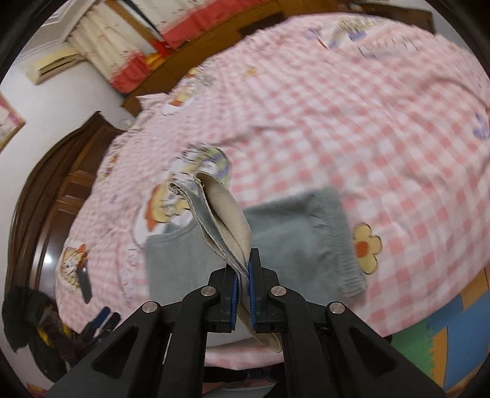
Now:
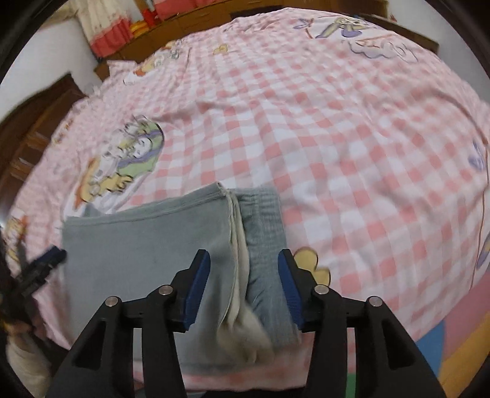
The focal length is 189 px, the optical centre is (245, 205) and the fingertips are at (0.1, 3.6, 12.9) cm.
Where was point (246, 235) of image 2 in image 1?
[320, 220]
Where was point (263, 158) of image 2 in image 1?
[320, 166]
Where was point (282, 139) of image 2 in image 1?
[330, 149]
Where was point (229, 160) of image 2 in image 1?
[294, 171]
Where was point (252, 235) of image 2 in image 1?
[324, 220]
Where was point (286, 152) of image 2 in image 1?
[335, 159]
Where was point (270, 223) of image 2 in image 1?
[337, 209]
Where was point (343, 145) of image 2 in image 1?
[374, 146]
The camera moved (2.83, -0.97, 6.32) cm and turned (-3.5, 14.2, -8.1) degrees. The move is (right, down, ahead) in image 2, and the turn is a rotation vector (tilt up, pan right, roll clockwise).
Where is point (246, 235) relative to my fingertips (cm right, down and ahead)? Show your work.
Same point in image 1: (320, 220)
Lens distortion: too large to triangulate
Depth by eye ≈ 13.9 cm
Right of the camera = (x - centre x) × depth / focal length = (246 - 245) × 13.9 / 189 = 0.1 cm
Down from the camera = (y - centre y) × depth / focal length = (235 - 205) × 13.9 / 189 = 2.2 cm
From the fingertips = (right, down, depth) - fingertips = (0.1, 2.2, 13.9) - (0.1, 3.6, 12.9) = (0.0, -1.4, 1.0) cm
Between the fingers? maybe
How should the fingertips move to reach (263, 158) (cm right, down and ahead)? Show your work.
Same point in image 1: (320, 166)
Lens distortion: too large to triangulate
Depth by eye ≈ 18.3 cm
Right of the camera ≈ 1.8 cm
Down from the camera ≈ -4.7 cm
From the fingertips = (right, down, depth) - fingertips = (1.8, -4.7, 18.3) - (0.1, 3.6, 12.9) = (1.7, -8.3, 5.4) cm
Between the fingers? no
